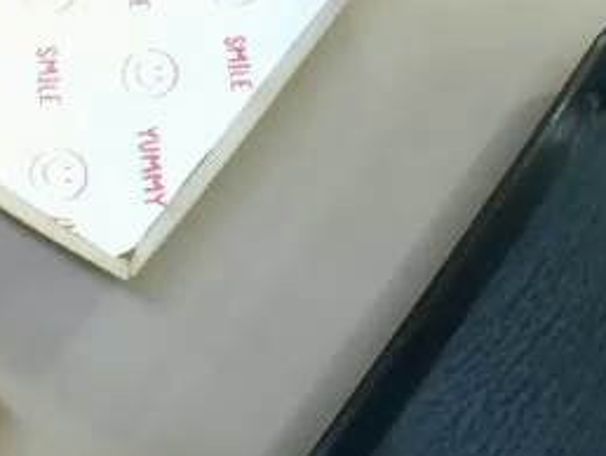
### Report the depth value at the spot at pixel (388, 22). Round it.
29 cm

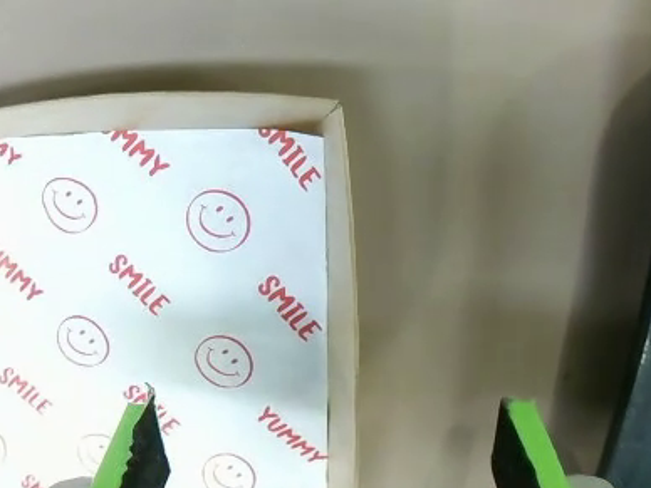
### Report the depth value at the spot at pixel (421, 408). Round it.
18 cm

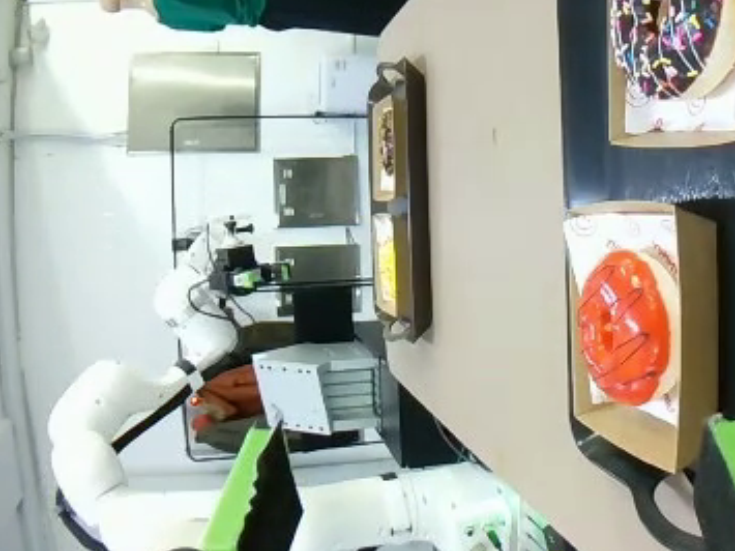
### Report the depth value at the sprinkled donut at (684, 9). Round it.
33 cm

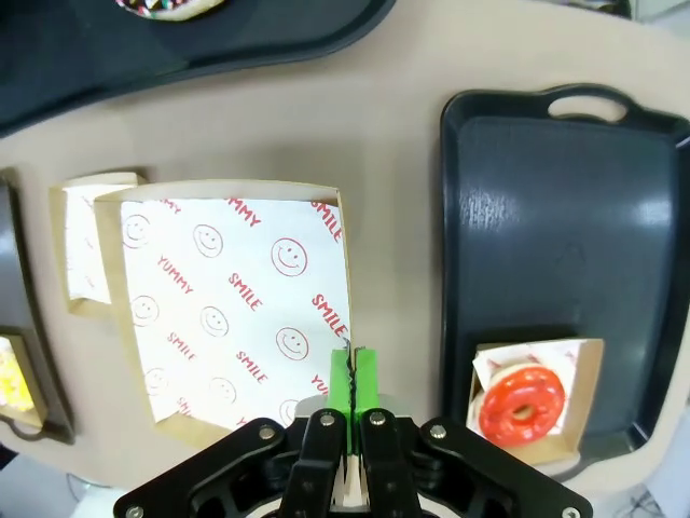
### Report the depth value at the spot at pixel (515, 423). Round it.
33 cm

